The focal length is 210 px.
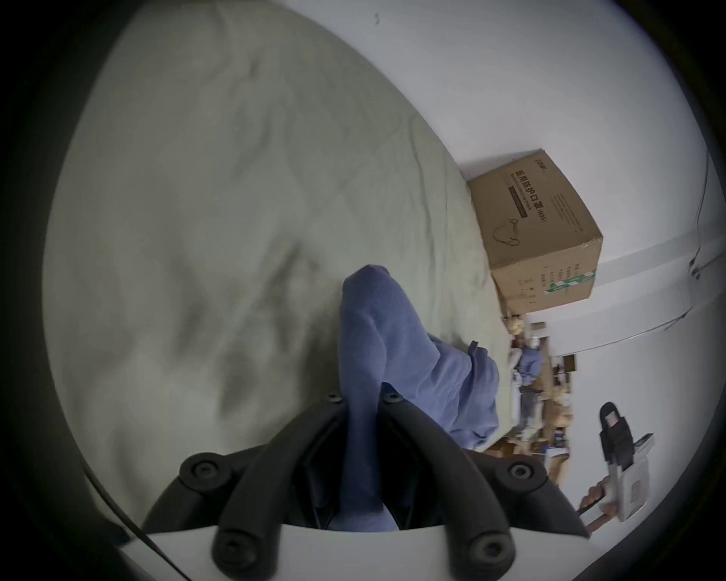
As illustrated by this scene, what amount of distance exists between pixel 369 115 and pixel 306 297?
390 mm

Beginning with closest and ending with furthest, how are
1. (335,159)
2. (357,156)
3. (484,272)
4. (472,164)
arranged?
(335,159) < (357,156) < (484,272) < (472,164)

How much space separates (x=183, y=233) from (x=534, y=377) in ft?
4.684

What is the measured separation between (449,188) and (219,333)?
0.663 m

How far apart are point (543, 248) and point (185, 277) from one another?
91.7 cm

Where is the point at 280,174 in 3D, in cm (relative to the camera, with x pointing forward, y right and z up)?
(16.2, -7.2, 10.3)

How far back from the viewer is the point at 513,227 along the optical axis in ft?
2.339

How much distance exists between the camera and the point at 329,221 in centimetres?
19.2

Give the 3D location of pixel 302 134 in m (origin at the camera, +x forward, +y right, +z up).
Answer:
(0.190, -0.067, 0.173)

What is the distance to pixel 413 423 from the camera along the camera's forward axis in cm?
6.9

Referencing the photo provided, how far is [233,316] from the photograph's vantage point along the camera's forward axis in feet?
0.385

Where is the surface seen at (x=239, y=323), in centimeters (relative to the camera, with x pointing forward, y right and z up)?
(11.9, -7.7, -2.0)

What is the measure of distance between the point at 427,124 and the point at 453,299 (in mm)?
820

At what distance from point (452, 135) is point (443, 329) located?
0.972 metres

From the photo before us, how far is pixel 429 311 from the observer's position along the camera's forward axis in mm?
288

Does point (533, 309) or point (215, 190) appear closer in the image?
point (215, 190)

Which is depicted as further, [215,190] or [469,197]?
[469,197]

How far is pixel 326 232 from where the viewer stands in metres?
0.187

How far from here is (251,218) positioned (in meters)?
0.137

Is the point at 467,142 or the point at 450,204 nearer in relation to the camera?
the point at 450,204

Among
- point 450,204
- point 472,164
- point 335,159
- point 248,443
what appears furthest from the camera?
point 472,164

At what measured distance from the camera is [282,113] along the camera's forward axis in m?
0.173

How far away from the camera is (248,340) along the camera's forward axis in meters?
0.121
